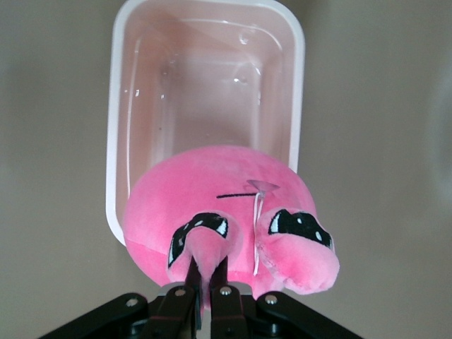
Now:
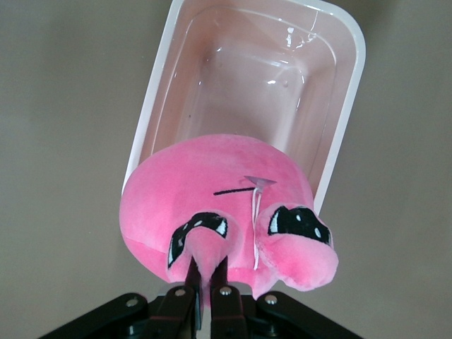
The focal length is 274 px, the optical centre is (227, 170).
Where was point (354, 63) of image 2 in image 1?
[295, 46]
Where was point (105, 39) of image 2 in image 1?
[64, 74]
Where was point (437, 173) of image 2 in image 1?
[404, 131]
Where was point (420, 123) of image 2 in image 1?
[378, 88]
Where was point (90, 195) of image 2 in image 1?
[82, 225]
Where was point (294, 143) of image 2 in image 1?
[264, 133]
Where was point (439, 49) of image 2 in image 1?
[378, 17]
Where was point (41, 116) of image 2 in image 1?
[18, 160]
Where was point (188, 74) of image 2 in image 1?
[149, 90]
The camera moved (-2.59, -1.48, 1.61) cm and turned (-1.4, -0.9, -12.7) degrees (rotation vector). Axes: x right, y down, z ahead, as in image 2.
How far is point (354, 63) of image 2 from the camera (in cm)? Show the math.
In image 1: (295, 46)
Lens distortion: small
Corrected for the turn = (295, 46) rotated by (1.4, 0.9, 12.7) degrees = (327, 56)
Shift in x = 327 - 354 = -27 px
Pixels from centre = 327 - 227 = 100 px
Depth = (focal length · move right - pixels from centre · move ahead) / shift = (274 · (-2.59) - 100 · 1.61) / (-27) = (-709.66 - 161) / (-27) = -870.66 / (-27) = 32.2 cm
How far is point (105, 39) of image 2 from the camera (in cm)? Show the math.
In image 1: (64, 74)
Lens distortion: small
Corrected for the turn = (64, 74) rotated by (1.4, 0.9, 12.7) degrees = (94, 34)
Shift in x = 94 - 105 = -11 px
Pixels from centre = 94 - 227 = -133 px
Depth = (focal length · move right - pixels from centre · move ahead) / shift = (274 · (-2.59) - (-133) · 1.61) / (-11) = (-709.66 - (-214.13)) / (-11) = -495.53 / (-11) = 45.0 cm
